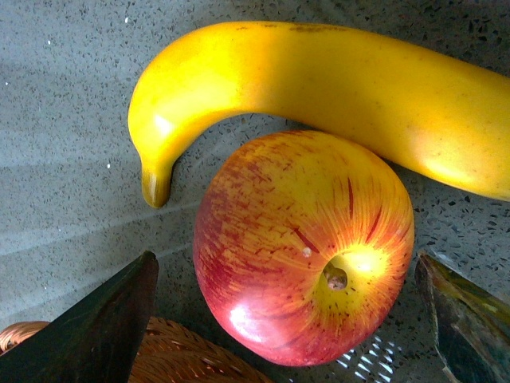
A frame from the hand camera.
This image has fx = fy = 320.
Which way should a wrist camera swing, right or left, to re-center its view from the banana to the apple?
left
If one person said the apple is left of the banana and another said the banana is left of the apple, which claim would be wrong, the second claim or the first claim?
the second claim
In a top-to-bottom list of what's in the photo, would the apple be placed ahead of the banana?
no
